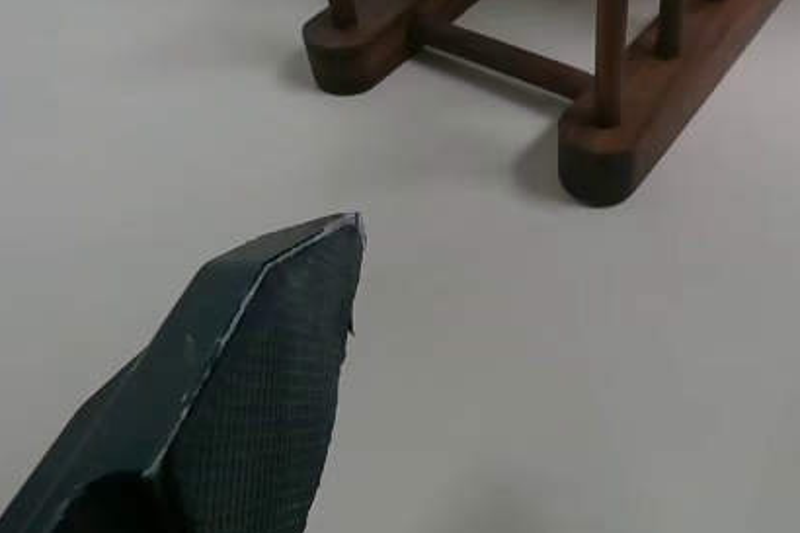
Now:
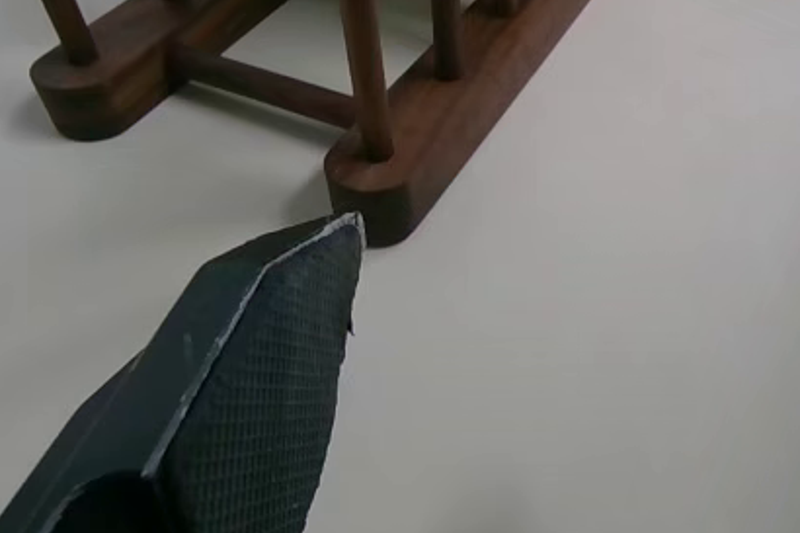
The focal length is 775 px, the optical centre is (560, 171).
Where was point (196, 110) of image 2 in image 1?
[431, 73]
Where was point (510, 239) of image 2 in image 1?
[722, 209]
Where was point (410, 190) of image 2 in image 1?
[636, 154]
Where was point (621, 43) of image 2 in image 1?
out of view
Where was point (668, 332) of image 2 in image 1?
out of view
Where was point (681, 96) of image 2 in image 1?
out of view
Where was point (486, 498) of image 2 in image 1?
[706, 440]
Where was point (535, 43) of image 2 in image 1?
[746, 27]
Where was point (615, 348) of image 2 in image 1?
out of view
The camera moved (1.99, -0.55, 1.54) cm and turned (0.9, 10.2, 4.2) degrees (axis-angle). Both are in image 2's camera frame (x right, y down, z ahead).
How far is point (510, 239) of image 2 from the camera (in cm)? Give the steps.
Match in image 1: (722, 209)
Lens distortion: small
Without the rotation = (722, 209) rotated by (-0.9, -10.2, -4.2) degrees = (585, 214)
Shift in x = 585 - 510 = 75 px
Pixels from centre = 585 - 560 = 25 px
Depth = (focal length × move right - pixels from centre × move ahead) / shift = (775 × 1.99 - 25 × 1.54) / 75 = (1542.25 - 38.5) / 75 = 1503.75 / 75 = 20.1 cm
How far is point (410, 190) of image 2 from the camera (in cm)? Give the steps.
Match in image 1: (636, 154)
Lens distortion: small
Without the rotation = (636, 154) rotated by (-0.9, -10.2, -4.2) degrees = (497, 166)
Shift in x = 497 - 410 = 87 px
Pixels from centre = 497 - 560 = -63 px
Depth = (focal length × move right - pixels from centre × move ahead) / shift = (775 × 1.99 - (-63) × 1.54) / 87 = (1542.25 - (-97.02)) / 87 = 1639.27 / 87 = 18.8 cm
